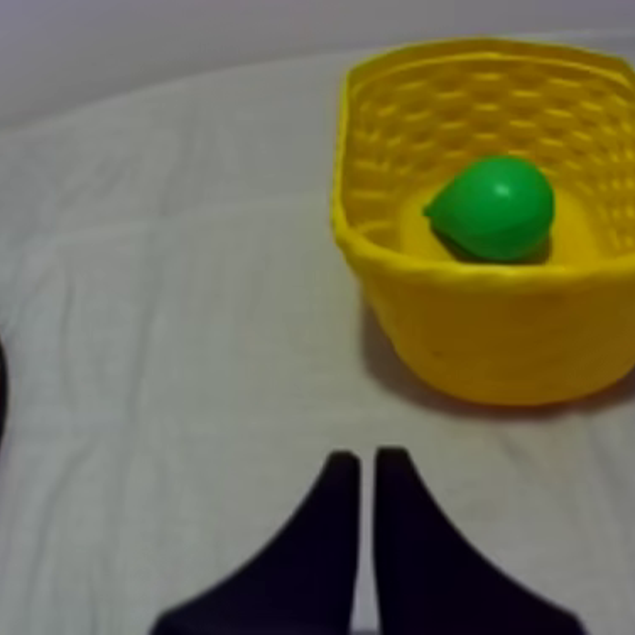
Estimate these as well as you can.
In the real world, how wide is the green pear seen at [493, 205], in inches? Tell me briefly. Approximately 2.6 inches.
What's the length of the vector from the yellow basket seen at [532, 347] to the green pear seen at [493, 205], in inches? Tell me briefly. Close to 4.7 inches.
How far off is the green pear seen at [493, 205] from whoever took this picture, in inches? Tell me briefly. Estimated at 14.3 inches.
